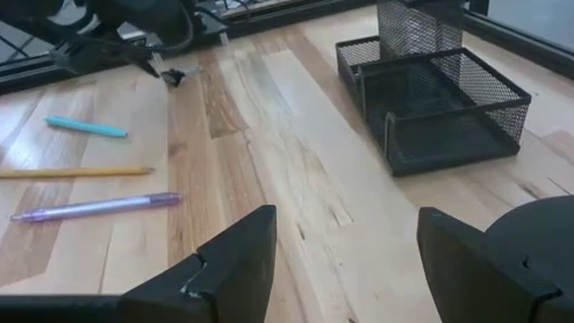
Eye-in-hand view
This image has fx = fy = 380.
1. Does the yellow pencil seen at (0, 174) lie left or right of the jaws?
Compared with the jaws, the yellow pencil seen at (0, 174) is off to the left.
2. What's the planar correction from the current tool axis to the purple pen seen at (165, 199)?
The sideways and vertical offset from the gripper's axis to the purple pen seen at (165, 199) is 13.1 cm to the left and 8.6 cm down.
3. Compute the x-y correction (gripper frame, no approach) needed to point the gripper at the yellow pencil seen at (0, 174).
To center the yellow pencil seen at (0, 174) on the tool axis, the gripper moves 32.5 cm to the left and 9.5 cm down.
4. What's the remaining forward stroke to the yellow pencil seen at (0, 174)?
In the gripper's forward direction, the gap from the tips to the yellow pencil seen at (0, 174) measures 24.9 cm.
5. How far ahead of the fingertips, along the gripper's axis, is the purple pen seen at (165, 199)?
Measured along the approach axis, the fingertips are short of the purple pen seen at (165, 199) by 18.0 cm.
